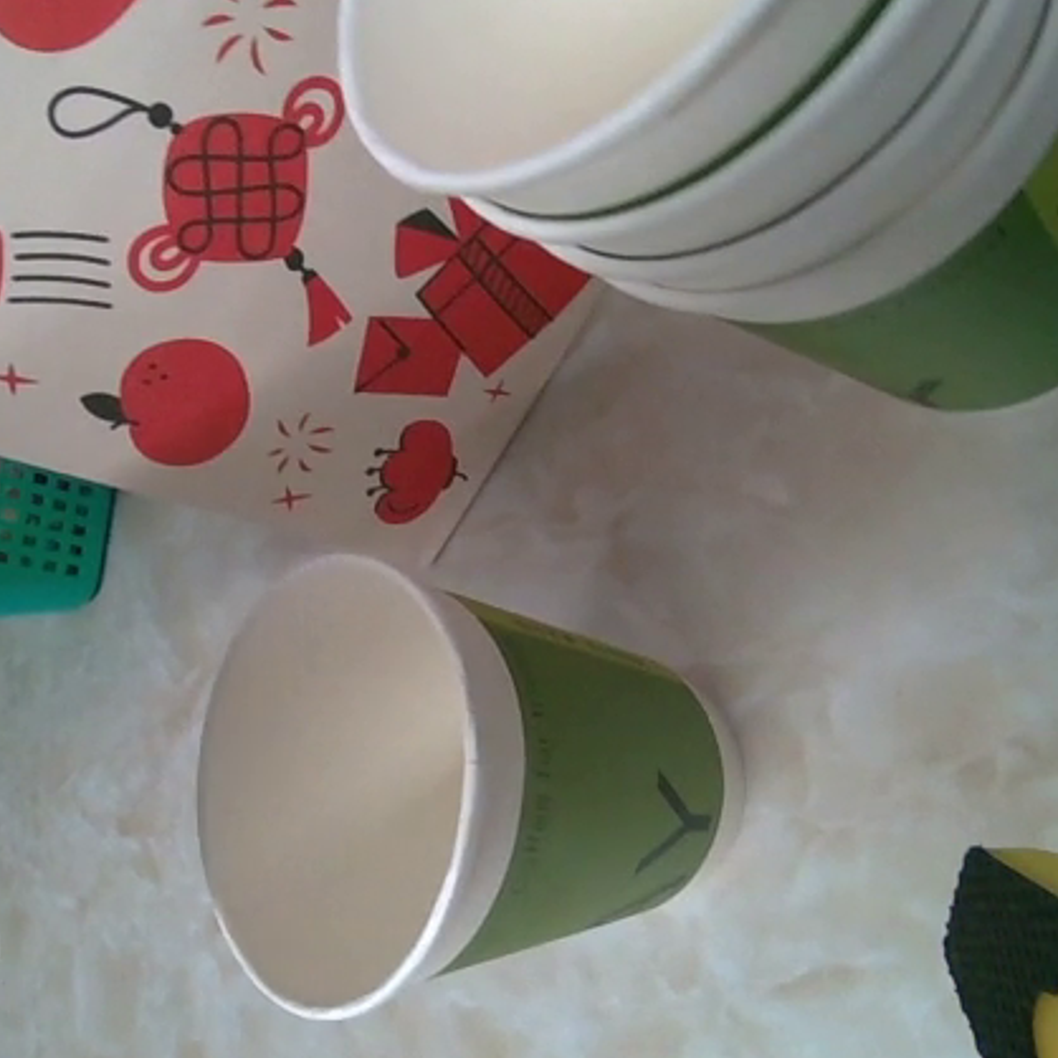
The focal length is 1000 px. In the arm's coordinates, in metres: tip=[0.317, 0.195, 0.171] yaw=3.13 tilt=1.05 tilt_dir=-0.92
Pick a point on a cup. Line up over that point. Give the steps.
Cup: pixel (469, 790)
Where the gripper would land: (1048, 862)
Offset right in the image: about -0.052 m
Offset up in the image: about 0.013 m
Image right, in the arm's axes = (cos(yaw), sin(yaw)) = (cos(3.13), sin(3.13)) = (-1.000, 0.012)
Image up, in the arm's axes = (-sin(yaw), cos(yaw)) = (-0.012, -1.000)
Move = offset right * image right + offset up * image up = -0.052 * (-1.000, 0.012) + 0.013 * (-0.012, -1.000) = (0.052, -0.014) m
Goal = tip + move = (0.317, 0.195) + (0.052, -0.014) = (0.369, 0.181) m
Length of the move = sqrt(0.052^2 + (-0.014)^2) = 0.054 m
Already lined up (within 0.02 m)? 0.054 >= 0.02, so no
